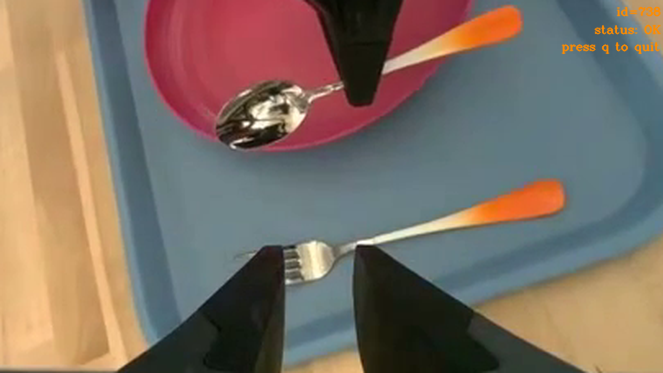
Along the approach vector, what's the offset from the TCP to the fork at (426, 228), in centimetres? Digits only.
20.7

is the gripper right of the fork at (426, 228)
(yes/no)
No

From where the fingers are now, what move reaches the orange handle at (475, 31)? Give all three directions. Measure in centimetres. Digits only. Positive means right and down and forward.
(9.9, -3.5, 19.0)

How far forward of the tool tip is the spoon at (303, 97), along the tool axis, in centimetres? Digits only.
18.6

